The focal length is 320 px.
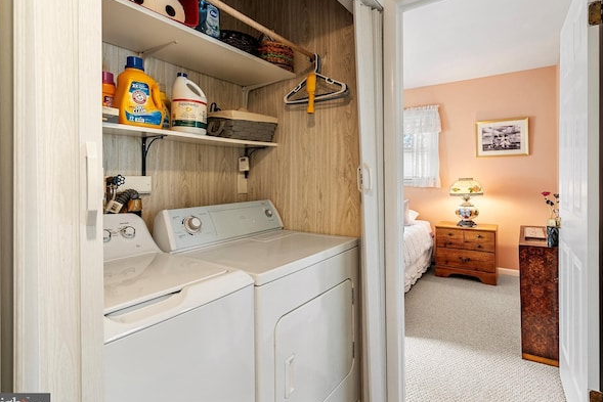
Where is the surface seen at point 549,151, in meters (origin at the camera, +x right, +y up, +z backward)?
(3.00, 0.60, -3.76)

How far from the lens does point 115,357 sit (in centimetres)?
70

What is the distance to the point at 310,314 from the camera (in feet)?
4.19

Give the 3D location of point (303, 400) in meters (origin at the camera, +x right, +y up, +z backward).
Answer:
(0.01, -0.79, -1.25)

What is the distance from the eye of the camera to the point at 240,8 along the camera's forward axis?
203 centimetres

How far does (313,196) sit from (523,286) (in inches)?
63.1

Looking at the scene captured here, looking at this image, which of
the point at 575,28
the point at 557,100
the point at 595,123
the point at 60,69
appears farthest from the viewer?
the point at 557,100

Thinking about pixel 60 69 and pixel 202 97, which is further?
pixel 202 97

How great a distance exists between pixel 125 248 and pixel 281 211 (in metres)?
0.90

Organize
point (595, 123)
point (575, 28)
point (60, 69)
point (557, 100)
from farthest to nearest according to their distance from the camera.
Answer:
point (557, 100) > point (575, 28) > point (595, 123) > point (60, 69)

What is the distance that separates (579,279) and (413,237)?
2287mm

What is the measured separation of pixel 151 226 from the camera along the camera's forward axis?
1.53 metres

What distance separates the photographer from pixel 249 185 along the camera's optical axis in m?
2.07

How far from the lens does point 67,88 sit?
581 millimetres

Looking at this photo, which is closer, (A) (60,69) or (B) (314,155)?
(A) (60,69)

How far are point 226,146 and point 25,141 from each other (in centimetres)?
139

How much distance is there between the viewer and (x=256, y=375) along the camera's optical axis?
106 cm

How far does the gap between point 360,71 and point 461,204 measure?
3487mm

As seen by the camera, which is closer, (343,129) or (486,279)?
(343,129)

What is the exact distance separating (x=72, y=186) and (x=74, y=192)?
0.04ft

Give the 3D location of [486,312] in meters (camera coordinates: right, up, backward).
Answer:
(1.75, -1.05, -2.95)

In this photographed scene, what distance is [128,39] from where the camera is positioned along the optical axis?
1.35 metres

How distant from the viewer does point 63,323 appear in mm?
575
